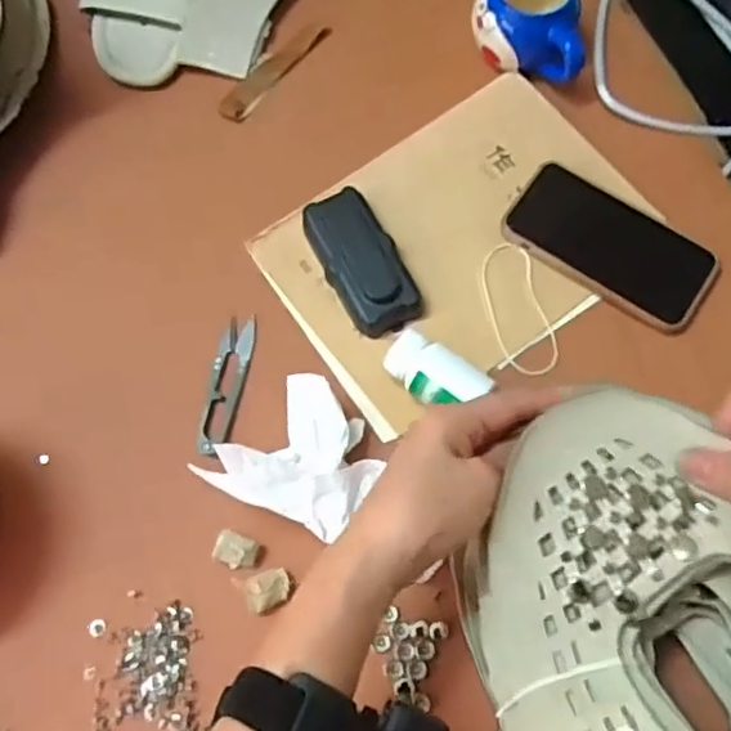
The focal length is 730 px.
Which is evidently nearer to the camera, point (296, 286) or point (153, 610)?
point (153, 610)

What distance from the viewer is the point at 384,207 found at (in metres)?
0.530

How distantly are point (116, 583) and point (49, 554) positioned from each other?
0.051 meters

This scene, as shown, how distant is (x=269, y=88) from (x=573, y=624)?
1.489 ft

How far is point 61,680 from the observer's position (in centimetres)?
43.3

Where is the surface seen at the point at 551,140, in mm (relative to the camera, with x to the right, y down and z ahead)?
(142, -171, 557)

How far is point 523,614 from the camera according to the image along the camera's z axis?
1.195ft

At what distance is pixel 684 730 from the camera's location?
34.8 centimetres

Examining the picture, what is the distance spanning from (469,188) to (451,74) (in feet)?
0.401

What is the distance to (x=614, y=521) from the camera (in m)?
0.361

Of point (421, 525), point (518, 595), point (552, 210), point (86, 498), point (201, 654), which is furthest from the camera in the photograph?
point (552, 210)

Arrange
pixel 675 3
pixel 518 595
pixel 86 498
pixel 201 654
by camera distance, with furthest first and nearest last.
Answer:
pixel 675 3 → pixel 86 498 → pixel 201 654 → pixel 518 595

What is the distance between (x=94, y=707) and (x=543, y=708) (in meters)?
0.258

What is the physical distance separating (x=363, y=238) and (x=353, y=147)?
0.115m

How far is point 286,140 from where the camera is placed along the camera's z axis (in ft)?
1.888

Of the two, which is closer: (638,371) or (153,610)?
(153,610)

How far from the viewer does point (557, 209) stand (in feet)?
1.784

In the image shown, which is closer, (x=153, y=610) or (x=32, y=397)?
(x=153, y=610)

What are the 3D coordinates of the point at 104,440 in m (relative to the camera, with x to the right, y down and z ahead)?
(-0.176, 0.051, 0.493)

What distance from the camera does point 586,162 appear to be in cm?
55.4

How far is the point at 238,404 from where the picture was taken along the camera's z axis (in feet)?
1.622

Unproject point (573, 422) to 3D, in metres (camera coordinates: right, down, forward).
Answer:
(0.106, 0.029, 0.372)

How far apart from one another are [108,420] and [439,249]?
0.260 meters
